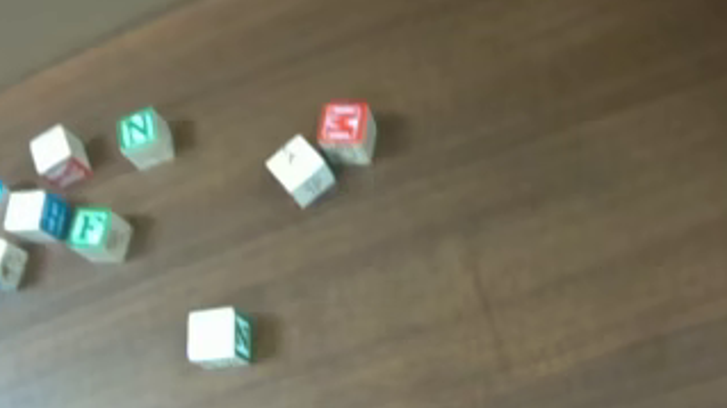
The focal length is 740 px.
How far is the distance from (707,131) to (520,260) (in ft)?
0.449

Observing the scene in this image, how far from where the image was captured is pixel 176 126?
0.559 metres

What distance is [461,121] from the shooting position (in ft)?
1.653

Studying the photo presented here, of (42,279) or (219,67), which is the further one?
(219,67)

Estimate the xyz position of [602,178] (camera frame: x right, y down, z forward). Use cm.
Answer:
(14.5, -1.5, 46.5)

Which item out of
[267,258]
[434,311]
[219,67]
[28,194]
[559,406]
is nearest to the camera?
[559,406]

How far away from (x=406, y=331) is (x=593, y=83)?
0.202 meters

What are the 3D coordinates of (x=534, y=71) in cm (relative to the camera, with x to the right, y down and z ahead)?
(11.3, -8.8, 50.8)

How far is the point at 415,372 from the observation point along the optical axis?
439 millimetres

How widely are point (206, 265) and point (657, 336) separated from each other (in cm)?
28.5

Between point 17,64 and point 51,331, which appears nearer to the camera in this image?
point 51,331

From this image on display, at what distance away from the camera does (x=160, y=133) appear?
1.743 ft

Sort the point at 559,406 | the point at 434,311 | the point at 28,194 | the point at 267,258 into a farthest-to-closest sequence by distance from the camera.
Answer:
the point at 28,194, the point at 267,258, the point at 434,311, the point at 559,406

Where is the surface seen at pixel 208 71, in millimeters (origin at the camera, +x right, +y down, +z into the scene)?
(-122, -103, 575)

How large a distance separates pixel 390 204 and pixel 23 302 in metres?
0.279

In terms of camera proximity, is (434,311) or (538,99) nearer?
(434,311)

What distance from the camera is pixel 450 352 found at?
1.443ft

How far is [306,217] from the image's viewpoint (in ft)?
1.641

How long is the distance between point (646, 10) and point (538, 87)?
88 mm

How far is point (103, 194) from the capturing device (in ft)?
1.799

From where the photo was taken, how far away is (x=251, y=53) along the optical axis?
1.877 ft

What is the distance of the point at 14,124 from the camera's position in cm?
60.2

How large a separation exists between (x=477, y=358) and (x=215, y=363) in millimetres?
160
